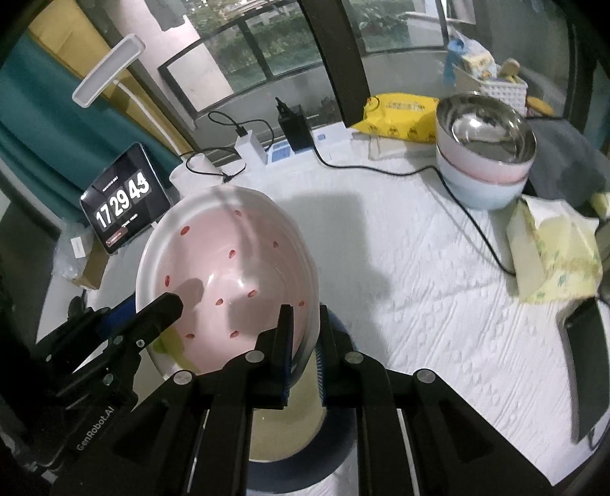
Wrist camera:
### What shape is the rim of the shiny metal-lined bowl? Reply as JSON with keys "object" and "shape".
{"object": "metal-lined bowl", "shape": "round"}

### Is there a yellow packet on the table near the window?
Yes, a yellow packet is lying on the table near the window.

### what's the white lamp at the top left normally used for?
lighting up a desk

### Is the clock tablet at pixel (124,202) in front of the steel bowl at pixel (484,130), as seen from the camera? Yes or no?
No.

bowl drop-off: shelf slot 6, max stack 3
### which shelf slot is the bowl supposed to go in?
slot 6

